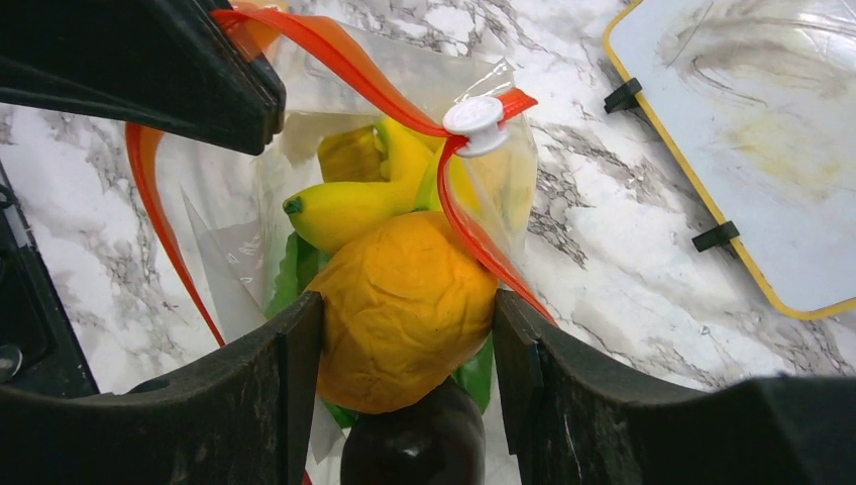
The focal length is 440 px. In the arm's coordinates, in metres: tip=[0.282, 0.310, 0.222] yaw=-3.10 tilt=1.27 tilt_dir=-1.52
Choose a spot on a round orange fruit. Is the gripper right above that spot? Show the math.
Round orange fruit: pixel (404, 308)
Spot straight below the gripper: (411, 299)
Gap right in the picture ≈ 0.000 m
Gap up in the picture ≈ -0.009 m
Picture right, in the arm's axes = (cos(yaw), sin(yaw)) = (cos(-3.10), sin(-3.10)) = (-0.999, -0.042)
Picture up, in the arm's axes = (-sin(yaw), cos(yaw)) = (0.042, -0.999)
Move = gap right × picture right + gap up × picture up = 0.000 × (-0.999, -0.042) + (-0.009) × (0.042, -0.999) = (0.000, 0.009) m
Goal = tip + move = (0.282, 0.310) + (0.000, 0.009) = (0.282, 0.319) m
Distance to move = √(0.000² + 0.009²) = 0.009 m
Lined up (within 0.02 m)? 0.009 < 0.02, so yes
